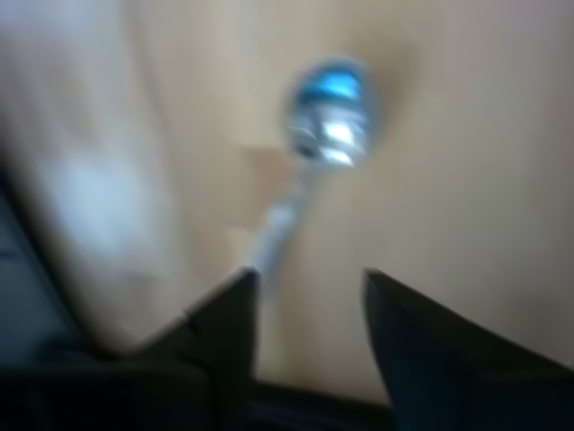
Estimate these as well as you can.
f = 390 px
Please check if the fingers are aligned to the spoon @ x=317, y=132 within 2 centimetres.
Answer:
nope
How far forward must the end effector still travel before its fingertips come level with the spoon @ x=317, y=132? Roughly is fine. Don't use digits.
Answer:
eight centimetres
